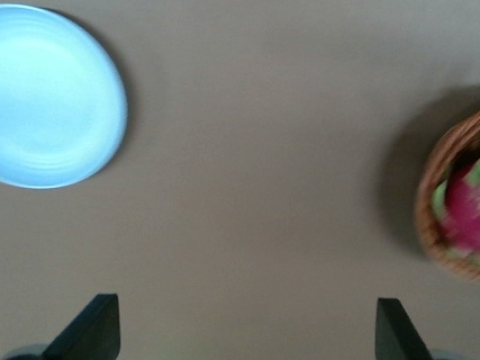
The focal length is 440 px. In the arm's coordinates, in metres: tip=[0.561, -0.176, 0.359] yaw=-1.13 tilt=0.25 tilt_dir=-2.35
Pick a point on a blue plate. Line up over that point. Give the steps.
Blue plate: pixel (23, 91)
Spot straight below the gripper: (238, 112)
Gap right in the picture ≈ -0.235 m
Gap up in the picture ≈ 0.036 m
Picture right, in the arm's axes = (cos(yaw), sin(yaw)) = (cos(-1.13), sin(-1.13)) = (0.427, -0.904)
Picture up, in the arm's axes = (-sin(yaw), cos(yaw)) = (0.904, 0.427)
Move = gap right * picture right + gap up * picture up = -0.235 * (0.427, -0.904) + 0.036 * (0.904, 0.427) = (-0.068, 0.228) m
Target = tip + move = (0.561, -0.176) + (-0.068, 0.228) = (0.493, 0.052) m
Distance to move = sqrt((-0.068)^2 + 0.228^2) = 0.238 m
Lined up before the move (within 0.02 m)? 0.238 >= 0.02, so no
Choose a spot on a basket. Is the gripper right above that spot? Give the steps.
Basket: pixel (472, 136)
Spot straight below the gripper: (238, 112)
Gap right in the picture ≈ 0.266 m
Gap up in the picture ≈ -0.029 m
Picture right, in the arm's axes = (cos(yaw), sin(yaw)) = (cos(-1.13), sin(-1.13)) = (0.427, -0.904)
Picture up, in the arm's axes = (-sin(yaw), cos(yaw)) = (0.904, 0.427)
Move = gap right * picture right + gap up * picture up = 0.266 * (0.427, -0.904) + (-0.029) * (0.904, 0.427) = (0.087, -0.253) m
Target = tip + move = (0.561, -0.176) + (0.087, -0.253) = (0.648, -0.429) m
Distance to move = sqrt(0.087^2 + (-0.253)^2) = 0.268 m
Lined up (within 0.02 m)? 0.268 >= 0.02, so no
